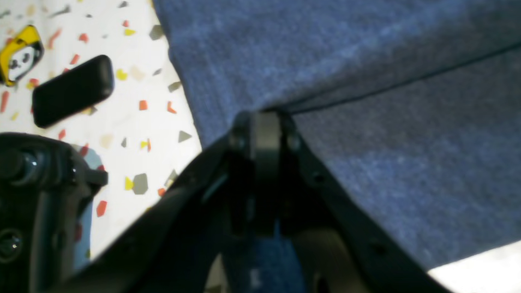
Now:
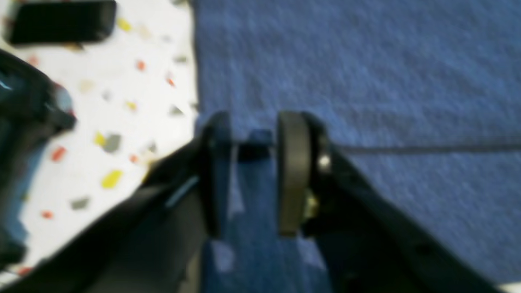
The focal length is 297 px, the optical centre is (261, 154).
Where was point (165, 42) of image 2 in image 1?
[156, 75]
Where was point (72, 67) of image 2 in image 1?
[92, 128]
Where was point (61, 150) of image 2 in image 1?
[103, 203]
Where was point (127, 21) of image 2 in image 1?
[122, 70]
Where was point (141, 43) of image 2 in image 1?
[137, 84]
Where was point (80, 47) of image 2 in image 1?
[93, 109]
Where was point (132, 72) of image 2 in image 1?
[138, 114]
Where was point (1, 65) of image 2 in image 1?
[26, 148]
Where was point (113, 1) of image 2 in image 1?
[106, 58]
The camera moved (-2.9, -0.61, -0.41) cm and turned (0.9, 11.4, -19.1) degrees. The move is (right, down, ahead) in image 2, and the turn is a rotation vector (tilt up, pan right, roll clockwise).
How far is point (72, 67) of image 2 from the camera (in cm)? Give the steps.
Match in image 1: (92, 128)
Lens distortion: small
Without the rotation = (92, 128) rotated by (-0.9, -11.4, 19.1) degrees = (25, 57)
Shift in x = 25 − 72 = -47 px
Pixels from centre = 25 − 261 = -236 px
Depth = (focal length × move right − pixels from centre × move ahead) ÷ shift = (297 × (-2.9) − (-236) × (-0.41)) ÷ (-47) = (-861.3 − 96.76) ÷ (-47) = -958.06 ÷ (-47) = 20.4 cm
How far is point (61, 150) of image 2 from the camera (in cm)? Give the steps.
Match in image 1: (103, 203)
Lens distortion: small
Without the rotation = (103, 203) rotated by (-0.9, -11.4, 19.1) degrees = (8, 142)
Shift in x = 8 − 61 = -53 px
Pixels from centre = 8 − 261 = -253 px
Depth = (focal length × move right − pixels from centre × move ahead) ÷ shift = (297 × (-2.9) − (-253) × (-0.41)) ÷ (-53) = (-861.3 − 103.73) ÷ (-53) = -965.03 ÷ (-53) = 18.2 cm
